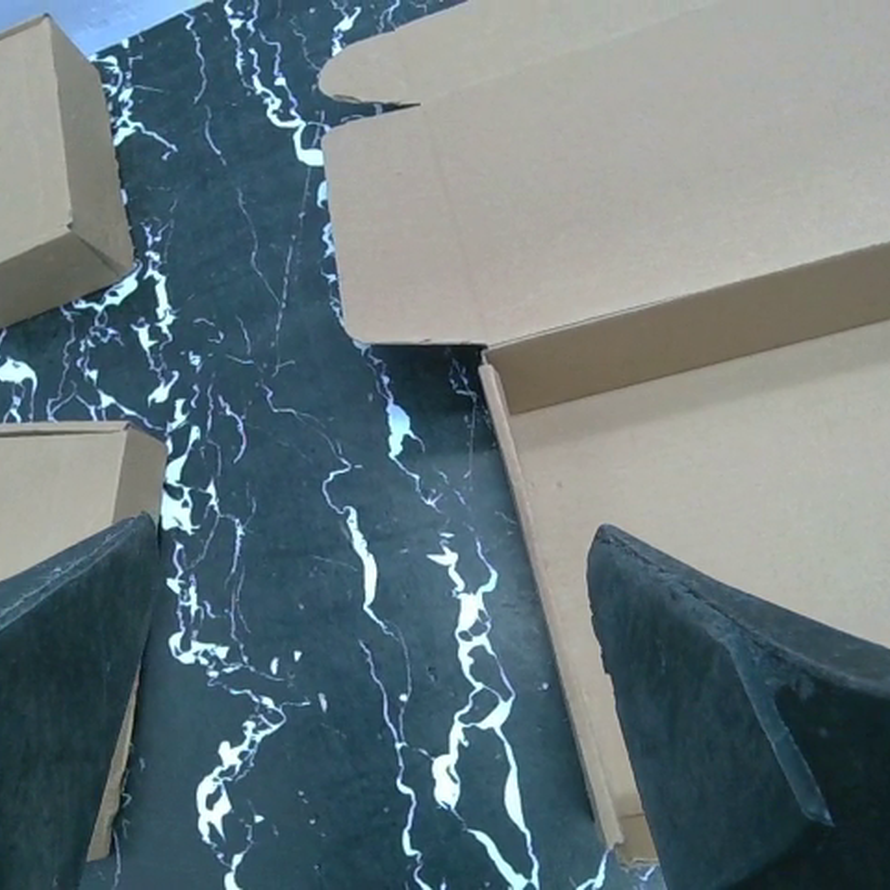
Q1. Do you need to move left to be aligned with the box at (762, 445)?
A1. nope

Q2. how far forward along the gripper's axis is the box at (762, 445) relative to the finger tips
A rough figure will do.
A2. approx. 126 mm

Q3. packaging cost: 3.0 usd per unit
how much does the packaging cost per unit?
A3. the packaging costs 3.0 usd per unit.

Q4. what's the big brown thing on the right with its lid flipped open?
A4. an open cardboard box

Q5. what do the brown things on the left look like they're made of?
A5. cardboard

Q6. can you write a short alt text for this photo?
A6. a gripper's two dark jaws hover over a black, white-veined surface with brown boxes on it.

